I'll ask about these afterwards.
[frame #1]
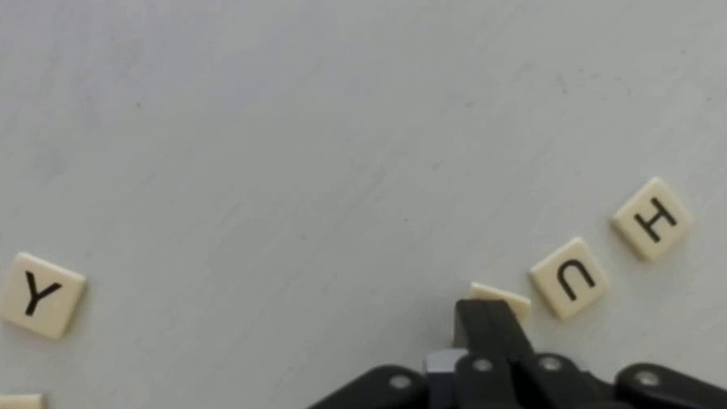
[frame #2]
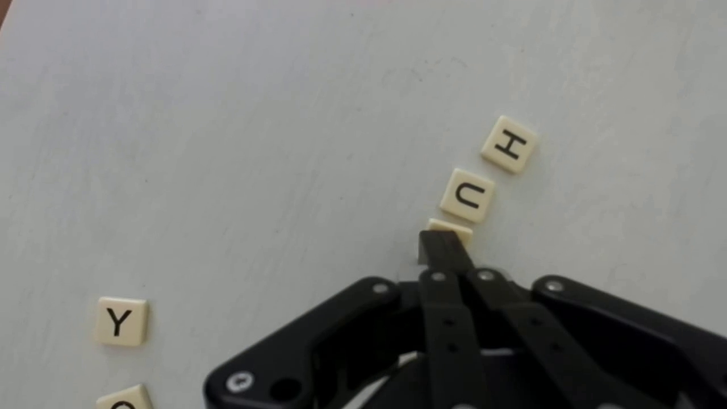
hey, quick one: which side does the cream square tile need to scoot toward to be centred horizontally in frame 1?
right
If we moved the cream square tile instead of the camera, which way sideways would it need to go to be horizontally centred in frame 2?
left
